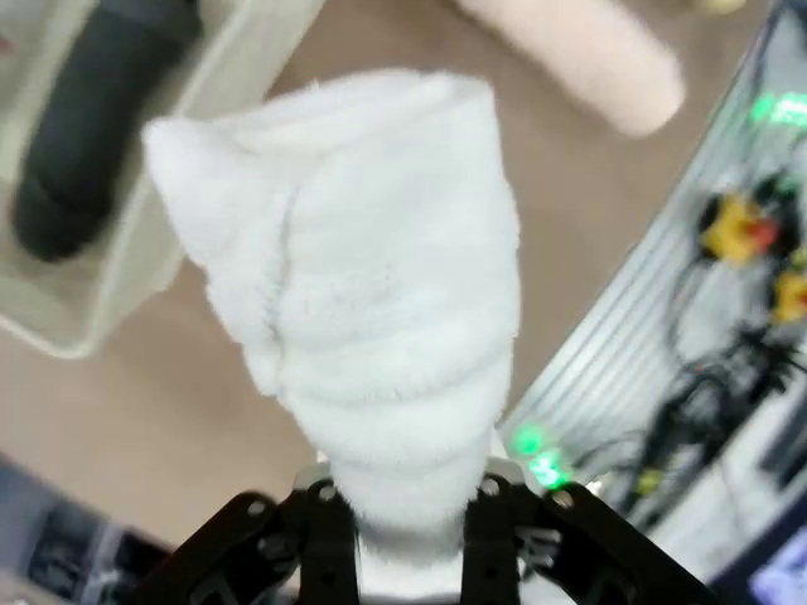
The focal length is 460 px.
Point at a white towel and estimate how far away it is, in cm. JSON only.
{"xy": [380, 279], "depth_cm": 7.6}
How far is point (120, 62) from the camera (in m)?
0.21
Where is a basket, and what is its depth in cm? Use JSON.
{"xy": [120, 284], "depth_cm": 21.4}
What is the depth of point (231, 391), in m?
0.38
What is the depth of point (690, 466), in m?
0.71
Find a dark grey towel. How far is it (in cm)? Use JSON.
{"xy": [93, 120], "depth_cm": 22.0}
